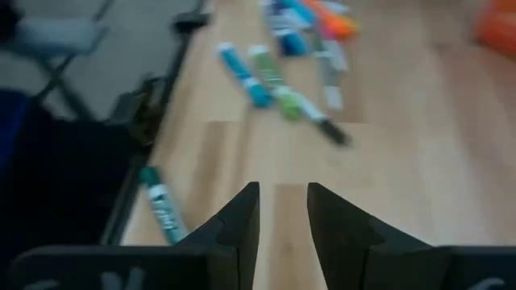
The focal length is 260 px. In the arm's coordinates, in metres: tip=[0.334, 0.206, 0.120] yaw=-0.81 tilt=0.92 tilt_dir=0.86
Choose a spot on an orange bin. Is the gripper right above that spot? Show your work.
Orange bin: at (497, 27)
Where the gripper would land: (291, 249)
Error right in the image: about 0.240 m
Error up in the image: about 0.222 m
Image right, in the arm's axes = (cos(yaw), sin(yaw)) = (cos(-0.81), sin(-0.81)) = (0.689, -0.724)
Image up, in the arm's axes = (-sin(yaw), cos(yaw)) = (0.724, 0.689)
Move = error right * image right + error up * image up = 0.240 * (0.689, -0.724) + 0.222 * (0.724, 0.689) = (0.326, -0.021) m
Target = tip + move = (0.334, 0.206) + (0.326, -0.021) = (0.660, 0.185) m
Length of the move = sqrt(0.326^2 + (-0.021)^2) = 0.327 m
Lined up (within 0.02 m)? 0.327 >= 0.02, so no
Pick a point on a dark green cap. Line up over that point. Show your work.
Dark green cap: at (149, 176)
Where the gripper would land: (291, 249)
Error right in the image: about -0.136 m
Error up in the image: about 0.069 m
Image right, in the arm's axes = (cos(yaw), sin(yaw)) = (cos(-0.81), sin(-0.81)) = (0.689, -0.724)
Image up, in the arm's axes = (-sin(yaw), cos(yaw)) = (0.724, 0.689)
Move = error right * image right + error up * image up = -0.136 * (0.689, -0.724) + 0.069 * (0.724, 0.689) = (-0.044, 0.146) m
Target = tip + move = (0.334, 0.206) + (-0.044, 0.146) = (0.290, 0.352) m
Length of the move = sqrt((-0.044)^2 + 0.146^2) = 0.152 m
Already lined up (within 0.02 m)? 0.152 >= 0.02, so no
